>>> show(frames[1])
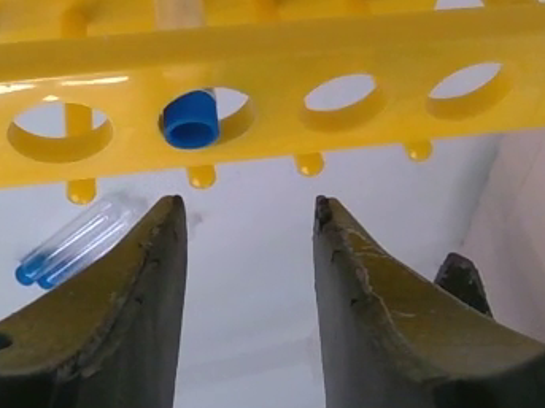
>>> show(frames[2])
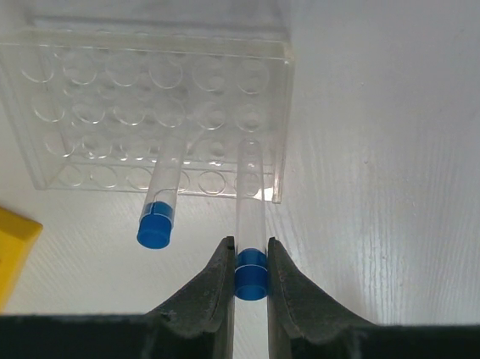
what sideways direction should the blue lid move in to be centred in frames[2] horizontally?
right
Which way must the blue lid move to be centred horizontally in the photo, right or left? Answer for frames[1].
right
